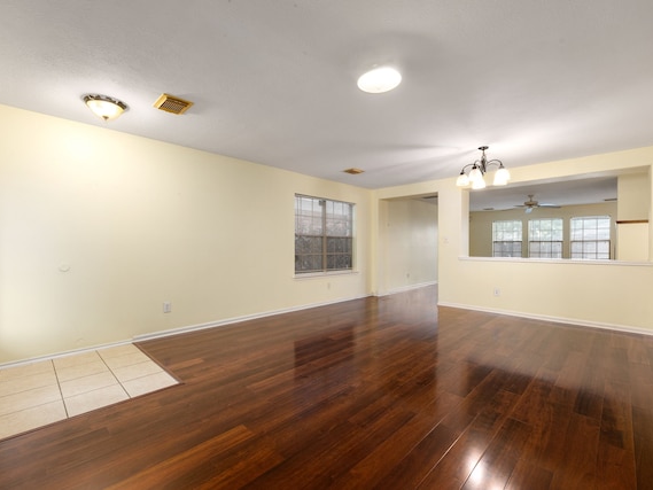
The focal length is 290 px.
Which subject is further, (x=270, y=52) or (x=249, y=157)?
(x=249, y=157)

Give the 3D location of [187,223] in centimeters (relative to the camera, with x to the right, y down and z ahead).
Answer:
(-191, -30, 384)

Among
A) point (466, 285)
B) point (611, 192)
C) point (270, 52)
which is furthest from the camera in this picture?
point (611, 192)

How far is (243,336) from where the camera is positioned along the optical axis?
12.0 ft

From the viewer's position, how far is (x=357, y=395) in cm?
228

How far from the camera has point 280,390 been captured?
2315 mm

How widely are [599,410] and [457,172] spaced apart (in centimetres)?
392

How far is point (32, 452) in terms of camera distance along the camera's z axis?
5.06 ft

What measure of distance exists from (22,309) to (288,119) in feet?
10.7

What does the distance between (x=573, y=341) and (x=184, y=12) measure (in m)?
5.01

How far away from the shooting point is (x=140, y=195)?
345 centimetres

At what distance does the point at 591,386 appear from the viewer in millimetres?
2542

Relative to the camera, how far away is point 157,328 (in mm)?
3571

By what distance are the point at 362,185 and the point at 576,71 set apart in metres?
4.24

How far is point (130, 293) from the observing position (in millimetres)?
3356

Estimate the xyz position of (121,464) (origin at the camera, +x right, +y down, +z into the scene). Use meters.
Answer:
(-1.11, 1.18, 1.49)

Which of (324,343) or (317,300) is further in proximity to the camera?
(317,300)

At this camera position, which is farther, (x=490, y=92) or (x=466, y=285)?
(x=466, y=285)

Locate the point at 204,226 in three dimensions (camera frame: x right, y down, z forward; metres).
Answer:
(-1.74, -0.26, 4.00)

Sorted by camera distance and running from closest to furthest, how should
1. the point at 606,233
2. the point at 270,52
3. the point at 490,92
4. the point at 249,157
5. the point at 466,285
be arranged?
the point at 270,52 → the point at 490,92 → the point at 249,157 → the point at 466,285 → the point at 606,233

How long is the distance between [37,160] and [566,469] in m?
4.79

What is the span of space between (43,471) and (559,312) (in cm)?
600

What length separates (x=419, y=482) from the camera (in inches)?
57.2
